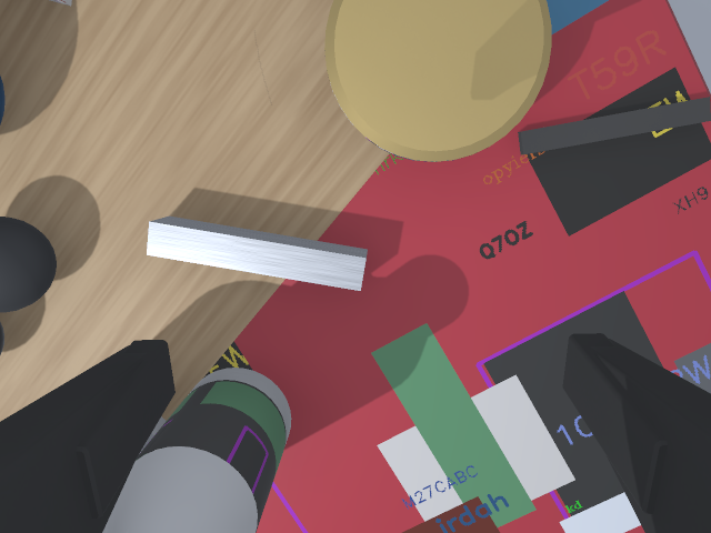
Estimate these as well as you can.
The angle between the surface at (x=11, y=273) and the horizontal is 47 deg.
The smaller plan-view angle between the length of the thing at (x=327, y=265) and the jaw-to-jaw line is 10 deg.
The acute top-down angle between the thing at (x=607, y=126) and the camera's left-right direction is 10 deg.
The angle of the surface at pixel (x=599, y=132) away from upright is 90 deg.
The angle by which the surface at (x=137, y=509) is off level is 60 deg.
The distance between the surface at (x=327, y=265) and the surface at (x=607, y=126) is 0.134 m.
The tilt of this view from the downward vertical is 12 deg.
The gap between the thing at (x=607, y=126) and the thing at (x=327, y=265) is 0.080 m.
